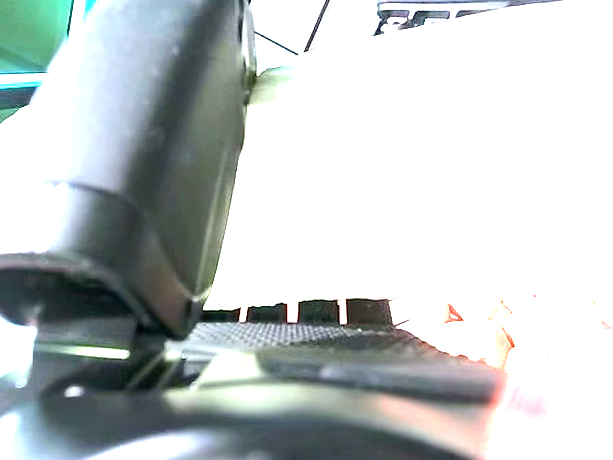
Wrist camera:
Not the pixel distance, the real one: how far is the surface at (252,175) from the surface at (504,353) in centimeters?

40.5 cm.

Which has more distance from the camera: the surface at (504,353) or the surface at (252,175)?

The surface at (504,353).

